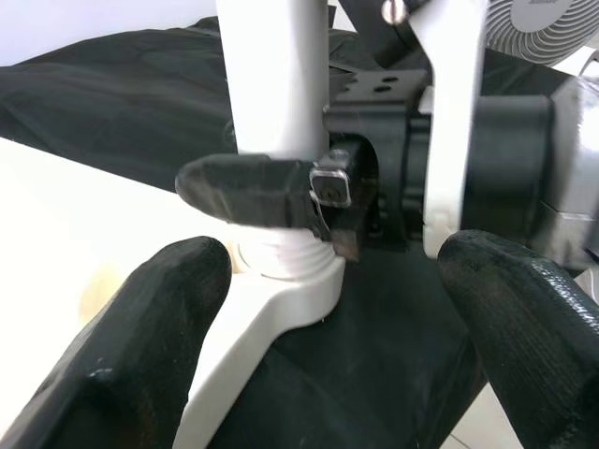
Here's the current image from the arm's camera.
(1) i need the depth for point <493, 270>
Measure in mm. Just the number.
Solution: 78
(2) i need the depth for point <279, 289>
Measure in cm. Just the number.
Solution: 21.6
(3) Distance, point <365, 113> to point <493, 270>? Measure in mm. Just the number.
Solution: 62
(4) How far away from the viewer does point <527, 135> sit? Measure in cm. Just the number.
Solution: 10.2
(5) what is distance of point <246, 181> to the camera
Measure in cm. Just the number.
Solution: 13.9
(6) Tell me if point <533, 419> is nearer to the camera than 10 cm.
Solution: yes
